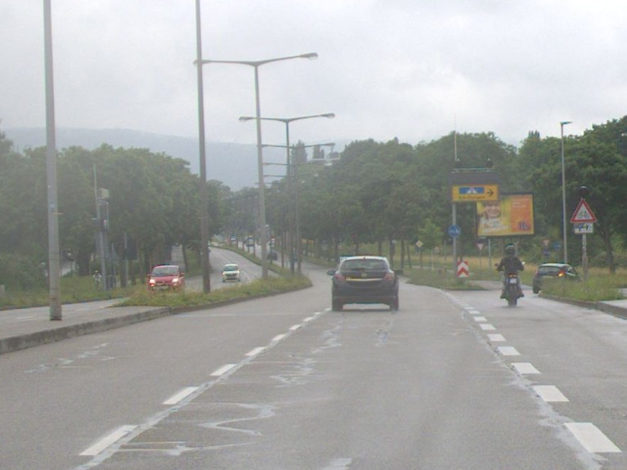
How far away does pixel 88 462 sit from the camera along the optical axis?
16.6m

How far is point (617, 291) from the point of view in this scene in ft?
218

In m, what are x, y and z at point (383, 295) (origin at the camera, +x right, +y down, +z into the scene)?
(1.77, 1.53, 62.51)

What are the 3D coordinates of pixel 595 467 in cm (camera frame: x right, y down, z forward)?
(182, 150, 1590)

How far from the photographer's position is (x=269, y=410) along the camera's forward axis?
21.6 m

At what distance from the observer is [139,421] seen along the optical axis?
804 inches

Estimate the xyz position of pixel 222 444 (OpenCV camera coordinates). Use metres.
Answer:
(-0.67, 1.52, 18.02)

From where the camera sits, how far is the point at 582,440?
18.0 metres

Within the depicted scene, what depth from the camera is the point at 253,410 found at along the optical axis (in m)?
21.6

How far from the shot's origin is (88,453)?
1725 cm

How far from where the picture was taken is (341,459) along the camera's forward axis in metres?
16.8

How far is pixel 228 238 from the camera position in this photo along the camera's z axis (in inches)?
3094
